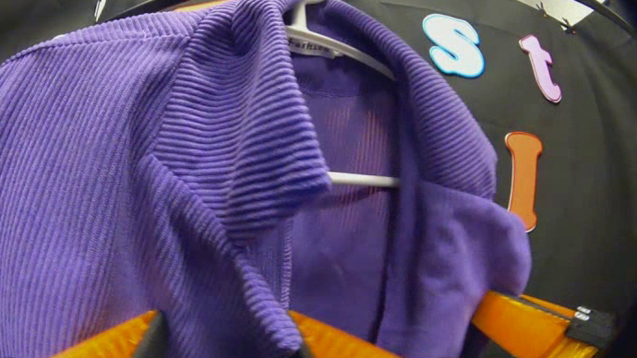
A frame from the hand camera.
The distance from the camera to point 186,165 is 11 centimeters.
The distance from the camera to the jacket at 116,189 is 10 centimeters.
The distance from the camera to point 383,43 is 17 centimeters.
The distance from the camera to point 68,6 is 51 centimeters.
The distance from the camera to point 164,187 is 11 centimeters.
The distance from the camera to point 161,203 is 11 centimeters.
